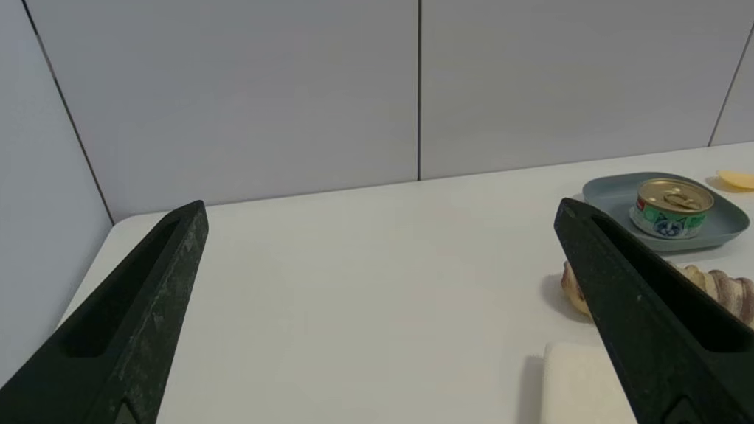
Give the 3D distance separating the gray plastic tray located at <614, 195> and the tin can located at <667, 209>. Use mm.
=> 87
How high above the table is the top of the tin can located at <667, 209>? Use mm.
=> 40
